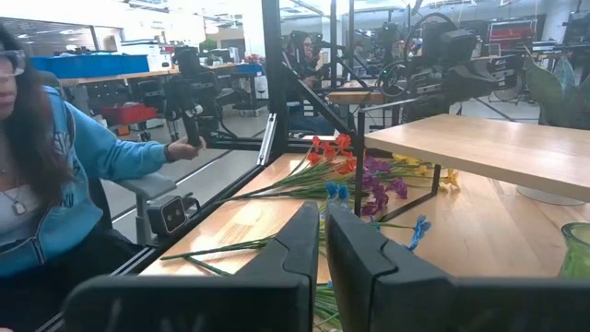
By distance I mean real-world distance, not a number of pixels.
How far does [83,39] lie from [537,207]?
4.362m

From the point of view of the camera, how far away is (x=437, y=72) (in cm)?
51.4

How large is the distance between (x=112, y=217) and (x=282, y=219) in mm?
2216

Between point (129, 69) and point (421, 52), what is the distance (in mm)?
3375

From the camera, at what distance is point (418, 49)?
57.5 centimetres

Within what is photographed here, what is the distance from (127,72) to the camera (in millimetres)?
3139

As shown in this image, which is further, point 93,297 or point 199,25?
point 199,25

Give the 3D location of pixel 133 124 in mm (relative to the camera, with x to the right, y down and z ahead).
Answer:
(-1998, -516, 3681)

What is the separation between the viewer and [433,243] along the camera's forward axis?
40.4cm

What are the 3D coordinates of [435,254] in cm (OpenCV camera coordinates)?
(17.8, 11.3, 38.1)

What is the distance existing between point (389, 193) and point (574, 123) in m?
0.288

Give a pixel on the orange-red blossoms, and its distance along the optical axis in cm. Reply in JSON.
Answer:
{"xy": [345, 165], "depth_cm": 62.7}

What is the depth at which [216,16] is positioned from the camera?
4065 millimetres

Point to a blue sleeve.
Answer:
[87,165]

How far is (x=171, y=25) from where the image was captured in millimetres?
3968

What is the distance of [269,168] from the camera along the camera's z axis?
2.324ft

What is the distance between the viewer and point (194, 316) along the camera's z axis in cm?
3.9

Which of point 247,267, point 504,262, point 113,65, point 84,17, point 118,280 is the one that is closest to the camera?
point 118,280

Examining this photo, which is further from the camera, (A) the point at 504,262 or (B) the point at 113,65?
(B) the point at 113,65
